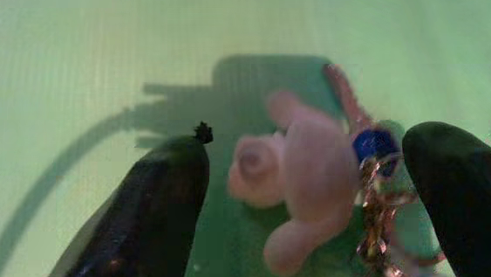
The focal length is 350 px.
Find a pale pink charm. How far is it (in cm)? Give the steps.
Position in the image: (305, 167)
Opposite edges: (236, 148), (346, 226)
Size in the image = sqrt((346 - 236)**2 + (226 - 148)**2) = 135 px
Real size ~ 4.3 cm
Depth = focal length * real size / size in the image = 350 * 4.3 / 135 = 11.1 cm
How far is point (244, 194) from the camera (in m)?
0.111
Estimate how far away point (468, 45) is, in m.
0.150
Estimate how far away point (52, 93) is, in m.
0.128
